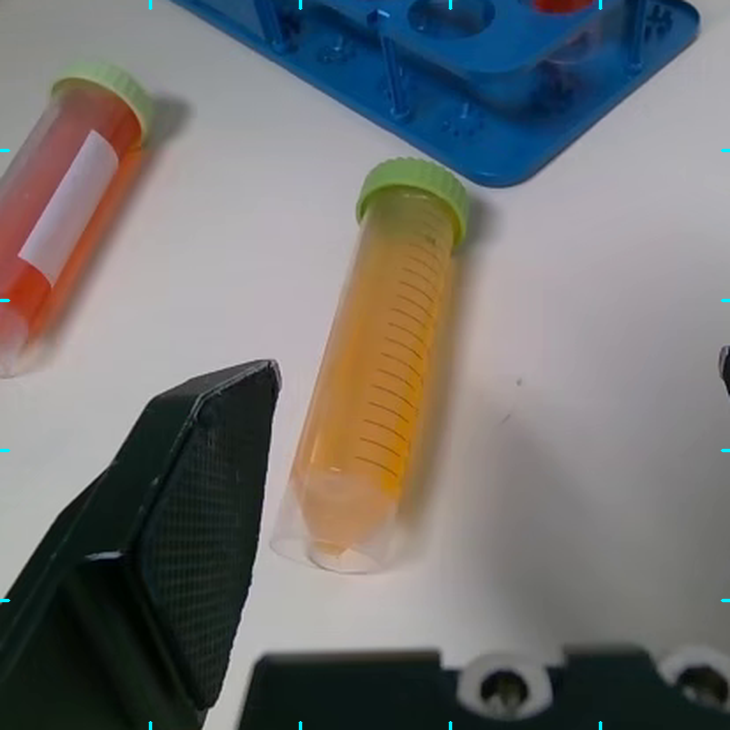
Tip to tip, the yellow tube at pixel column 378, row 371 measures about 117 mm.
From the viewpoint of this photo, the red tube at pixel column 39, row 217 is 216 mm away.
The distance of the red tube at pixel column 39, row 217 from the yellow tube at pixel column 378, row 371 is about 127 mm.
